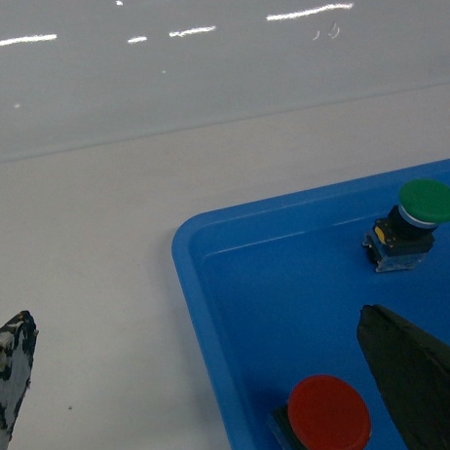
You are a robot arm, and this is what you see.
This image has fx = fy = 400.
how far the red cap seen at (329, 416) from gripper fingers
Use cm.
About 12.7 cm
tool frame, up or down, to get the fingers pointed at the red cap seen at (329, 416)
Down
